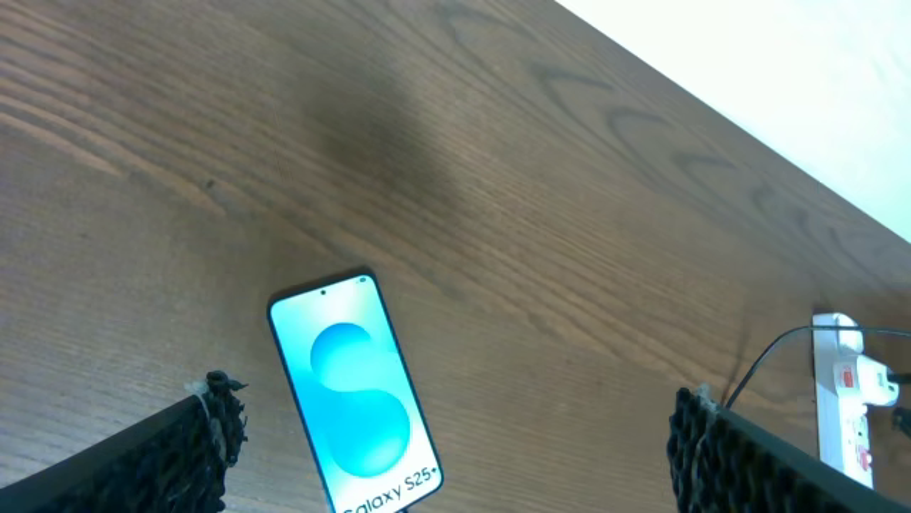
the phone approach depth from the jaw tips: 17 centimetres
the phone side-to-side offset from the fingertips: 7 centimetres left
